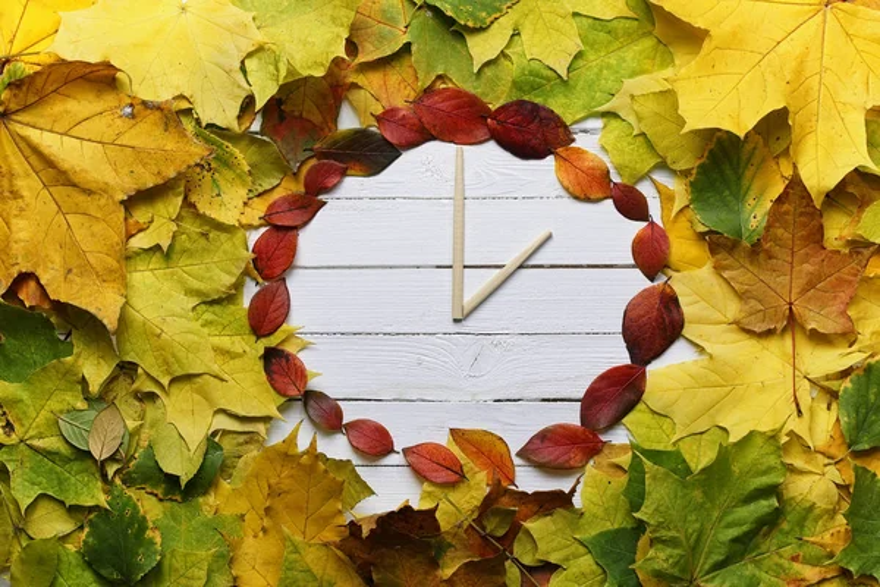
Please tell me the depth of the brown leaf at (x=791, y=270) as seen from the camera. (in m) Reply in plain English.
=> From where the picture was taken, the brown leaf at (x=791, y=270) is about 0.910 meters away.
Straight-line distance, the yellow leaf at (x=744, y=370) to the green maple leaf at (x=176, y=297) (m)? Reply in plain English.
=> The distance of the yellow leaf at (x=744, y=370) from the green maple leaf at (x=176, y=297) is about 0.358 meters.
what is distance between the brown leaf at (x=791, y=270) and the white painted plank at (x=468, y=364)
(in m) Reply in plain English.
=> From the brown leaf at (x=791, y=270) to the white painted plank at (x=468, y=364) it is 0.209 meters.
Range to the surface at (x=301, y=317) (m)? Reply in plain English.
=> In this image, the depth of the surface at (x=301, y=317) is roughly 0.950 meters.
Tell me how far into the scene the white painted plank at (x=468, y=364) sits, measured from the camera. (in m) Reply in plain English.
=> The image puts the white painted plank at (x=468, y=364) at a depth of 0.942 meters.
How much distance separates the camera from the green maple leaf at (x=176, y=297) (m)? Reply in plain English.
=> The camera sees the green maple leaf at (x=176, y=297) at a depth of 0.931 meters.
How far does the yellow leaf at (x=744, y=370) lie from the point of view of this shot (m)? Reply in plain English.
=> The image puts the yellow leaf at (x=744, y=370) at a depth of 0.917 meters.
